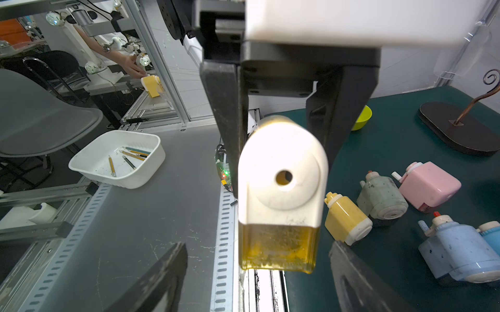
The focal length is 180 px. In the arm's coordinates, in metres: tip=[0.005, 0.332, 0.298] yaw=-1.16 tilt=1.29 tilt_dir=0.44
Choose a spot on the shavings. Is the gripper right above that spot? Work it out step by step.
Shavings: pixel (270, 234)
Going straight down, the gripper lands at: (258, 254)
Offset right in the image: about 0.008 m
Offset up in the image: about 0.006 m
Image right, in the arm's axes = (cos(yaw), sin(yaw)) = (cos(-1.16), sin(-1.16)) = (0.399, -0.917)
Image up, in the arm's axes = (-sin(yaw), cos(yaw)) = (0.917, 0.399)
Move = offset right * image right + offset up * image up = 0.008 * (0.399, -0.917) + 0.006 * (0.917, 0.399) = (0.009, -0.005) m
New position = tip + move = (0.005, 0.332) + (0.009, -0.005) = (0.014, 0.327) m
Distance to move = sqrt(0.009^2 + (-0.005)^2) = 0.010 m
Lined up (within 0.02 m)? 0.010 < 0.02, so yes
